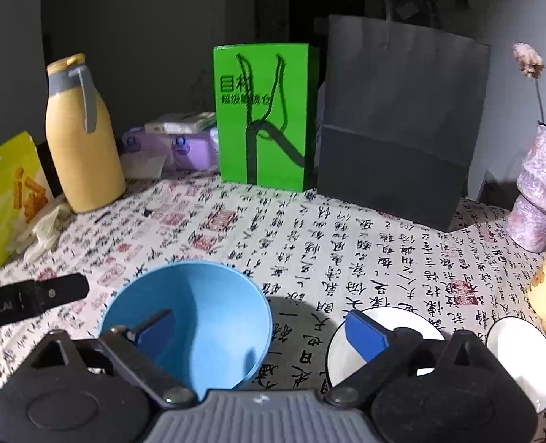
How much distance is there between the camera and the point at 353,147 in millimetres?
453

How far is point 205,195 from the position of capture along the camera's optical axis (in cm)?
51.5

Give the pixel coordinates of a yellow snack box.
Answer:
[0, 199]

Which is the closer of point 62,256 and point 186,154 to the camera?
point 62,256

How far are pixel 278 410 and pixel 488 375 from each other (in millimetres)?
56

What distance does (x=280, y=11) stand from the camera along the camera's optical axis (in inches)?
132.50

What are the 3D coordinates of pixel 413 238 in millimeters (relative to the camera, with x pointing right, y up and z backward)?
(229, -24, -422)

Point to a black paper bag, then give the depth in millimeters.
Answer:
(397, 122), 397 millimeters

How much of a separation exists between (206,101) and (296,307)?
9.208 feet

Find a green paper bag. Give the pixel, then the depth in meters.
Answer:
(265, 115), 0.481 meters

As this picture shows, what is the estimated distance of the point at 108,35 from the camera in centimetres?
226.0

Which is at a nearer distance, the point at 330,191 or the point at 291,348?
the point at 291,348

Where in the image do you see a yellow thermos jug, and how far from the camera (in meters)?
[80, 143], 0.423 meters

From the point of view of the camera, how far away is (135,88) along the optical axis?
8.649 ft

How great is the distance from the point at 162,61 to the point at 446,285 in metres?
3.102

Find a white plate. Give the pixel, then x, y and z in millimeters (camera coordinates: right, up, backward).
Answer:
(410,319), at (129, -88, -230)

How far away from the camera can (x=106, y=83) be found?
2.582 metres

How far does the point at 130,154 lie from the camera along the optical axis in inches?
23.92

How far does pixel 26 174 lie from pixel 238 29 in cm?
286.5

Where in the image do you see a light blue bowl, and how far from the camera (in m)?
[201, 313], 0.285 m

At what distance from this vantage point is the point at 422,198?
43.1 centimetres

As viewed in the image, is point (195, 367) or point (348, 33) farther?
point (348, 33)

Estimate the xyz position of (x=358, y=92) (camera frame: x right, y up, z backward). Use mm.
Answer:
(138, 209, -406)
